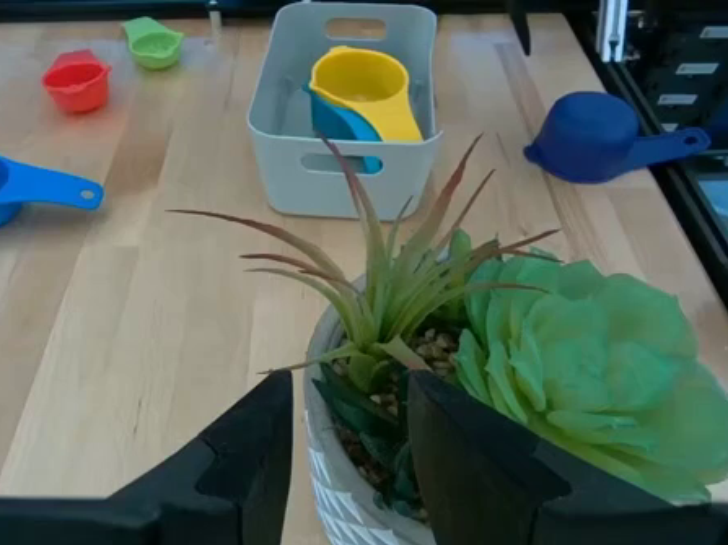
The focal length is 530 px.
- If the robot moves its gripper to the left, does the gripper head away from the yellow measuring cup near (362, 80)?
A. Yes
B. No
- A
- Along the image's horizontal axis, which side of the jaws does the blue cup near (590, 147) fall on?
A. left
B. right
- B
- Moving forward 90 cm, would the gripper's fingertips stop short of the yellow measuring cup near (362, 80)?
A. No
B. Yes
- A
